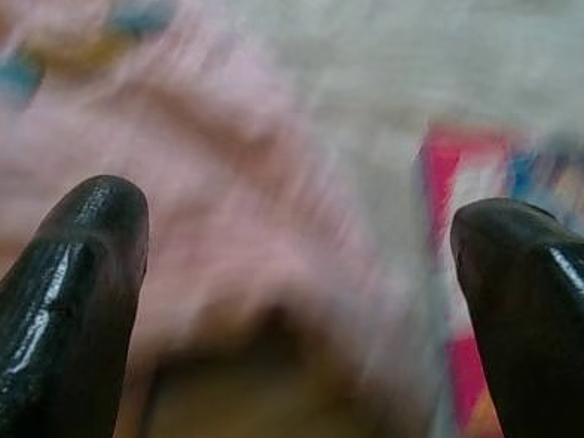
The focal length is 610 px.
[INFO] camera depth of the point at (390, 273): 0.304 meters
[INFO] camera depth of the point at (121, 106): 0.307 meters
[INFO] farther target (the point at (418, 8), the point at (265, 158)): the point at (418, 8)
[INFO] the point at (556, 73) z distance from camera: 0.453 meters
